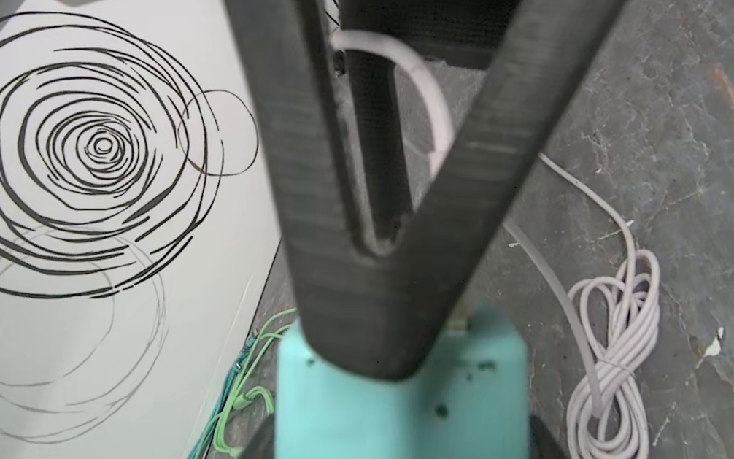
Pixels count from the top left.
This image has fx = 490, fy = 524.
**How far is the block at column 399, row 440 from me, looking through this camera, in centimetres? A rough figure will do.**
8 cm

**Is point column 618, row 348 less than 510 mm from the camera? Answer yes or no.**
Yes

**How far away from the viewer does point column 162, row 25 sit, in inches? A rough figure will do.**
26 in

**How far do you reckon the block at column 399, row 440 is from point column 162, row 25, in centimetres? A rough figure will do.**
72 cm

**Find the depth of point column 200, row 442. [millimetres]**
620 mm

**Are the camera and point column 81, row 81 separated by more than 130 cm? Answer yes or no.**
No

